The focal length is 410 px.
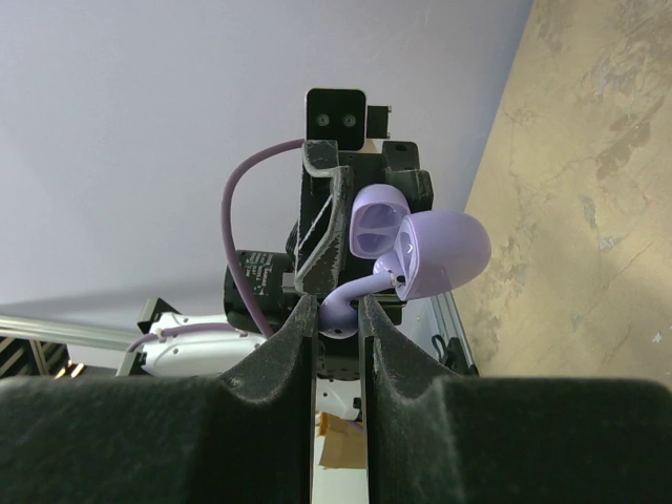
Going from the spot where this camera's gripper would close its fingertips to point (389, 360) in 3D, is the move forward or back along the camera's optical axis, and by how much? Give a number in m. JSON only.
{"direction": "back", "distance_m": 0.065}

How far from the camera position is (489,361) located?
508 millimetres

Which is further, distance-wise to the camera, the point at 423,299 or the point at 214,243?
the point at 423,299

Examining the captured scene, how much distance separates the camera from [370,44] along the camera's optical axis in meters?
0.58

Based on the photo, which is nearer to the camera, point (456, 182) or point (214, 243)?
point (456, 182)

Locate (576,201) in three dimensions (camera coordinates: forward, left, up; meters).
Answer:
(0.371, -0.212, 0.051)

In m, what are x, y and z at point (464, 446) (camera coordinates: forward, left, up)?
(0.031, -0.009, -0.014)

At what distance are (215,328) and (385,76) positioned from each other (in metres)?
0.43

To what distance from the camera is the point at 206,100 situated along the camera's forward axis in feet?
2.06

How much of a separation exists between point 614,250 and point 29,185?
0.86 m

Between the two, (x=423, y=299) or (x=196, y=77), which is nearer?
(x=196, y=77)

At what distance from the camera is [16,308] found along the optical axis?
34.24 inches

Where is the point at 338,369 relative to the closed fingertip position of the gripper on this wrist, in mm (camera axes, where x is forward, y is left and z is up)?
(205, 3, -80)

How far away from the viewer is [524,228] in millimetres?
461

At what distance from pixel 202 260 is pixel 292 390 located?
76.8 centimetres

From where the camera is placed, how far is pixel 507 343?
0.47 meters

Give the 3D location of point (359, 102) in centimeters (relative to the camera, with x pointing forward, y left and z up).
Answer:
(27.9, -1.1, 10.5)

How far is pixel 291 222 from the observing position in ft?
2.40

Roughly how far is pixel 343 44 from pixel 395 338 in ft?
1.91

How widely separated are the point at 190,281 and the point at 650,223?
29.35 inches

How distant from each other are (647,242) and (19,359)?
11.260 feet

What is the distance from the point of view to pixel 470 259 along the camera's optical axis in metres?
0.14

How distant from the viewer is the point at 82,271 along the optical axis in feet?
2.66

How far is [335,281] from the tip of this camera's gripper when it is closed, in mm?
50

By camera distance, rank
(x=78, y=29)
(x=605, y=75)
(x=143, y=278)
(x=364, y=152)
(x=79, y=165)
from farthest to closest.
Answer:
1. (x=143, y=278)
2. (x=79, y=165)
3. (x=78, y=29)
4. (x=605, y=75)
5. (x=364, y=152)

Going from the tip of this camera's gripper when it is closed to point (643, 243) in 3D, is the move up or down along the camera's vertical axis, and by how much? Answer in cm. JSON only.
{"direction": "up", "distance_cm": 2.6}

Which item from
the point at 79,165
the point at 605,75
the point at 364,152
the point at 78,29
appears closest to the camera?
the point at 364,152
